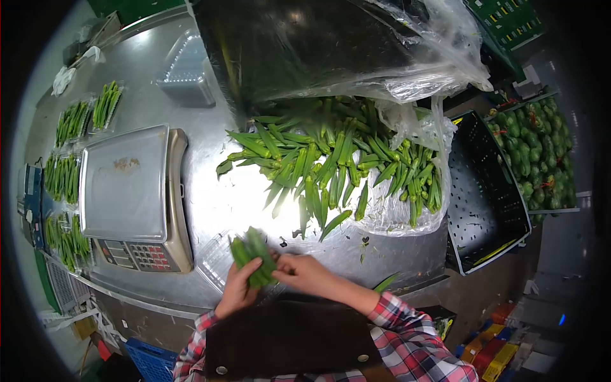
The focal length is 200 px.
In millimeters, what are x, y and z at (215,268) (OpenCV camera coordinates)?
(-223, 182, 401)

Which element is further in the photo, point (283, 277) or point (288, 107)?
point (288, 107)

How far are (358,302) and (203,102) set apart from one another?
22.43 inches

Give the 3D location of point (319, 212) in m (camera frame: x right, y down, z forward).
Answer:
(0.024, 0.050, 0.452)

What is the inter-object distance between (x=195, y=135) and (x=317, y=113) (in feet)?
1.013

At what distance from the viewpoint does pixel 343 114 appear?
0.449 meters

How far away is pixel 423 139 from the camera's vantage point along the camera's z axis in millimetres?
407

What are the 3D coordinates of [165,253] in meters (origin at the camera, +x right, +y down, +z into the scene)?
(-0.312, 0.133, 0.325)

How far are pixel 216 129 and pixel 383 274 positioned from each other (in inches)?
22.67

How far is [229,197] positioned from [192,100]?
279mm

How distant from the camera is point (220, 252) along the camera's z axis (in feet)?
1.352

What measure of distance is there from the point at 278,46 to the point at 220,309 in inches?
16.33

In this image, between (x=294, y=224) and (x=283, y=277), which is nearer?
(x=283, y=277)

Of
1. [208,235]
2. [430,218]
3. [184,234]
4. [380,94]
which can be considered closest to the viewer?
[380,94]

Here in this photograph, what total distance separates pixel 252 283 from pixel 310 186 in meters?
0.239

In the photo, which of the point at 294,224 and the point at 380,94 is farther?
the point at 294,224

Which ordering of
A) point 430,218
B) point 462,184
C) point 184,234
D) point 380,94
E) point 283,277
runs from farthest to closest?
point 462,184, point 430,218, point 184,234, point 283,277, point 380,94

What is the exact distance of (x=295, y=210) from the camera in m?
0.446

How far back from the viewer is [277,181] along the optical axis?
423mm

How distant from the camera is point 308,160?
436mm

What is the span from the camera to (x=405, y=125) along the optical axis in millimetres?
374

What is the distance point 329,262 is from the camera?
45.7 centimetres

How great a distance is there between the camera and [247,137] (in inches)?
15.81
